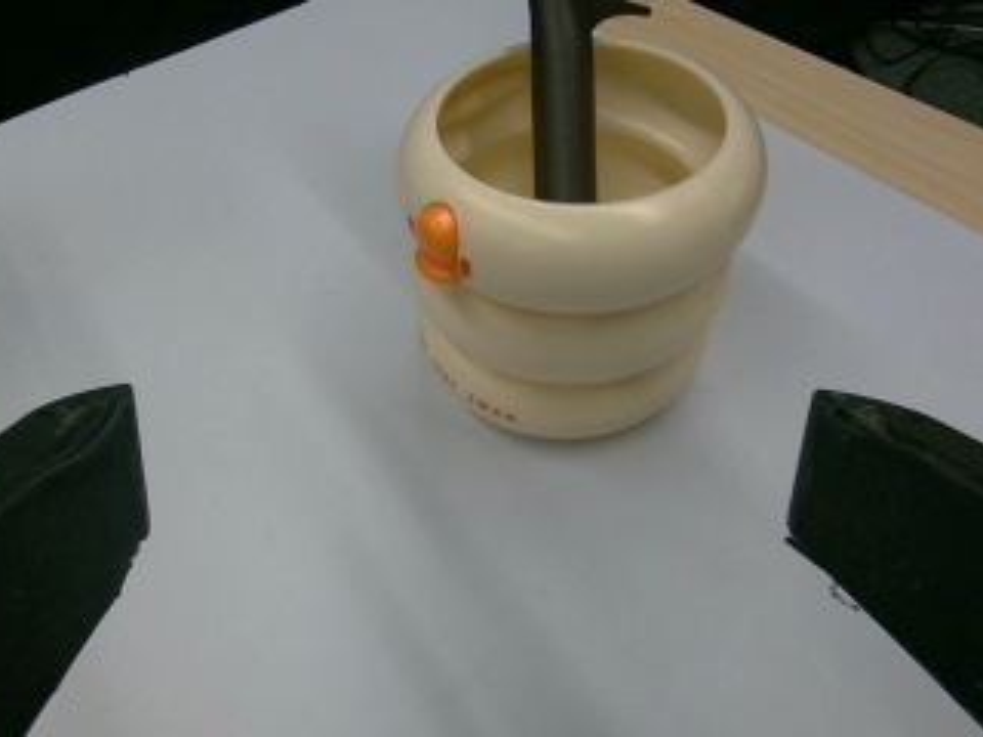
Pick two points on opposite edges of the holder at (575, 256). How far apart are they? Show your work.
Physical span ≈ 12.3 cm
Edges: (486, 419), (631, 43)
Span in the image = √((631 - 486)² + (419 - 43)²) = 403 px
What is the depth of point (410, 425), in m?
0.245
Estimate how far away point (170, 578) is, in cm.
22.0
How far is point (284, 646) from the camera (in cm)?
20.3
